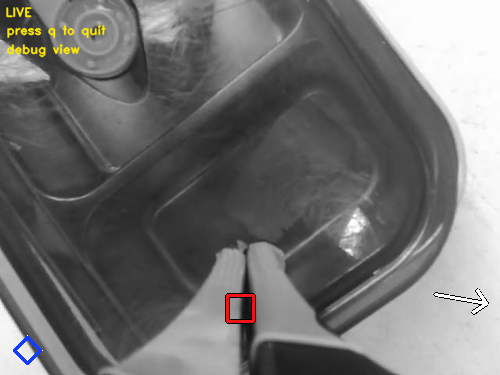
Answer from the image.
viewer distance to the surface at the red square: 8.4 cm
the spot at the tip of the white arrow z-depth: 18.8 cm
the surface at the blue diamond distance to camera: 21.7 cm
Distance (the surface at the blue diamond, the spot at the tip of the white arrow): 24.3 cm
